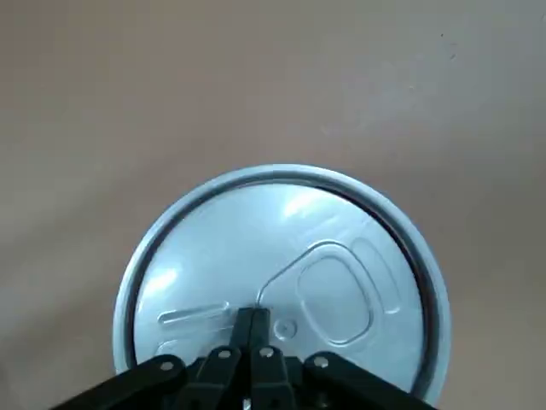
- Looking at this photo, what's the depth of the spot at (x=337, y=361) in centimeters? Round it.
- 10 cm
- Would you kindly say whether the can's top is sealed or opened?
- Sealed shut
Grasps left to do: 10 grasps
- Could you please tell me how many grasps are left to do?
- There are 10 grasps left to do.
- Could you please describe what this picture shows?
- A black gripper reaches in from the bottom edge over the round, silver top of a can, which has a pull tab and sits against a plain brownish surface.
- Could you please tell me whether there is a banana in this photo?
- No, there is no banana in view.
